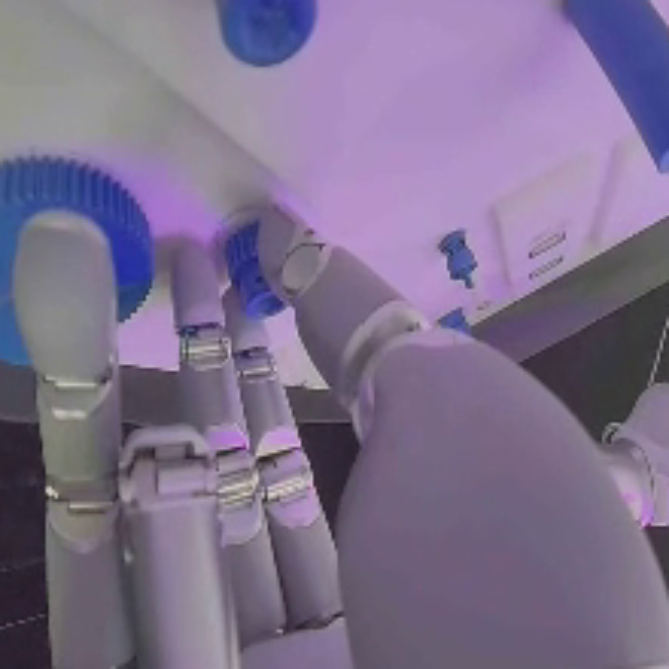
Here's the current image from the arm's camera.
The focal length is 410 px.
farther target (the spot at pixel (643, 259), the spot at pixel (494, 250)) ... The spot at pixel (643, 259)
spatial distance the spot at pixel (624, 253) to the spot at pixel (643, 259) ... 84mm
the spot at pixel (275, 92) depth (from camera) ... 79mm
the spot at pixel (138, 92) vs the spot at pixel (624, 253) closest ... The spot at pixel (138, 92)
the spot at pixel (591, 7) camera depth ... 66mm
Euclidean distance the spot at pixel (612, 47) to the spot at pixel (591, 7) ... 9mm
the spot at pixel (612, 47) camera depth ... 65mm
